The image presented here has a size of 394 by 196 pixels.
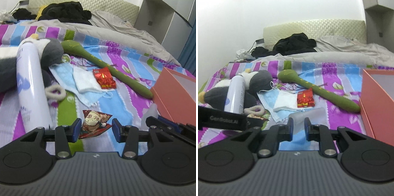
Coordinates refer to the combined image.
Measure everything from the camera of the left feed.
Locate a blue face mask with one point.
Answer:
[65,75]

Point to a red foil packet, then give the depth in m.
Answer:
(104, 77), 0.378 m

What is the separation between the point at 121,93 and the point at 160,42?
1.973m

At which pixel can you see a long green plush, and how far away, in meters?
(112,70), 0.412 meters

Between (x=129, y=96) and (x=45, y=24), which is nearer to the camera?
(x=129, y=96)

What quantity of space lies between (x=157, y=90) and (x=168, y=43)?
196.8 cm

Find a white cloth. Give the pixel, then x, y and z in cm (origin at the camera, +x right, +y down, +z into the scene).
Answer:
(85, 79), at (-4.0, -5.7, 34.9)

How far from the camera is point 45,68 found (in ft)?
0.972

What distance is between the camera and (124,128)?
0.347 feet

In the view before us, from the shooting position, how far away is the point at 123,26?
89.4 centimetres

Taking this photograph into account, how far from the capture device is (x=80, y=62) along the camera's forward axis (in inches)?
16.89

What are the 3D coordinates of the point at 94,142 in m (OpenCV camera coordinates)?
(-0.007, 0.092, 0.219)

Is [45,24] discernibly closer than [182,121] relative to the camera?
No

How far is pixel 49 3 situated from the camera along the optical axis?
1.157m

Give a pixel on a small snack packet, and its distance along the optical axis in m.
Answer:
(95, 120), 0.147 m

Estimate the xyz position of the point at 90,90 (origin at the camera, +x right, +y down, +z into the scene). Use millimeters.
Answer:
(-21, -22, 321)

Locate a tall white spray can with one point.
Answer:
[29,84]

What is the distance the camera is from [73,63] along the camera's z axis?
41.1cm

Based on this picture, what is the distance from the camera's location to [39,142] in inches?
2.66

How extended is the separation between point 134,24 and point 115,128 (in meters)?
2.226

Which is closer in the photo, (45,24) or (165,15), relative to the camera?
(45,24)

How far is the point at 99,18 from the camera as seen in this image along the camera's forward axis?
85.7 cm

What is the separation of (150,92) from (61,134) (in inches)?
14.54
